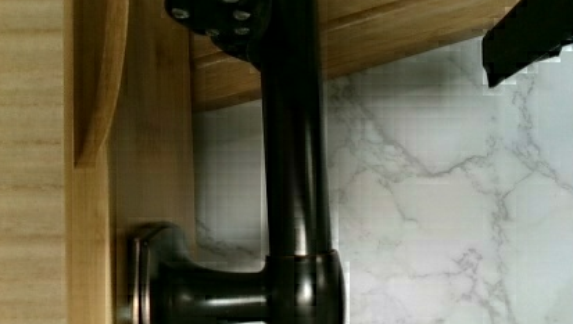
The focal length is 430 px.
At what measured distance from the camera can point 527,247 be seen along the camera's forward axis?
0.740 ft

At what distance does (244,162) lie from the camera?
0.234m

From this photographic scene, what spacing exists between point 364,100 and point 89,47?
0.150 m

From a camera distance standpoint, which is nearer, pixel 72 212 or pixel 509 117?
pixel 72 212

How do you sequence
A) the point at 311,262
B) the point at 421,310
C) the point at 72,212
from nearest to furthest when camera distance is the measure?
the point at 72,212, the point at 311,262, the point at 421,310

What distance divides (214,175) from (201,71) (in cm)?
5.6

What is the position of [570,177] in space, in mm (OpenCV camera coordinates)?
(153, 9, 227)

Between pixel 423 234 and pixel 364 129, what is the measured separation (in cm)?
6.5

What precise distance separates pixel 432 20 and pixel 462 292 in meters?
0.143

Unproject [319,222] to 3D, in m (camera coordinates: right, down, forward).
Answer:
(0.011, 0.020, 0.140)

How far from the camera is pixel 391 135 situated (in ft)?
0.761

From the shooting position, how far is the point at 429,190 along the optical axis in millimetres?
229

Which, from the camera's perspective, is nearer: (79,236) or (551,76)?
(79,236)

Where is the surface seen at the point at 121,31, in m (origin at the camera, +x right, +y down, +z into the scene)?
(-0.048, -0.038, 0.126)

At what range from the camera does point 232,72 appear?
0.731 feet

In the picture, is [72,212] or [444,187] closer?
[72,212]

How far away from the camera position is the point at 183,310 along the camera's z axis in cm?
13.4

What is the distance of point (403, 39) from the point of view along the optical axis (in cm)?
21.8

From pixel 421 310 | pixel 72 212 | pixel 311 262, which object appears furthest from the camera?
pixel 421 310

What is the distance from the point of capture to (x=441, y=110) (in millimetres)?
232

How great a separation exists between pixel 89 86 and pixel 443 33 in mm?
175

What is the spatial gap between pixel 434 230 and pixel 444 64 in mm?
91

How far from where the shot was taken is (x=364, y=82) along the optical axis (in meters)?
0.234
